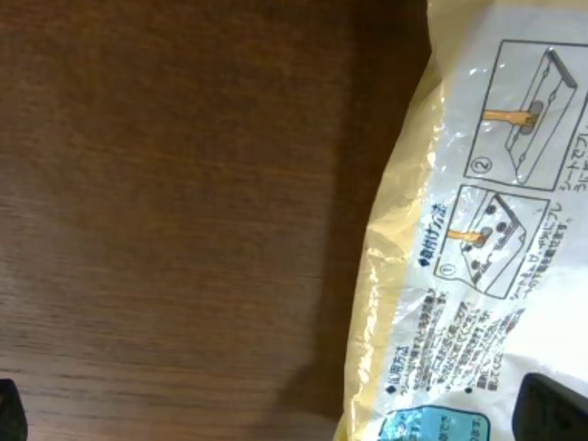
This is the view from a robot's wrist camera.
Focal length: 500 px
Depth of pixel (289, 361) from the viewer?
7.2in
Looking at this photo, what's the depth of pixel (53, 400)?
7.5in
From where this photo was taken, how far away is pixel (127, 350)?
7.1in
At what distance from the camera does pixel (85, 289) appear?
6.7in
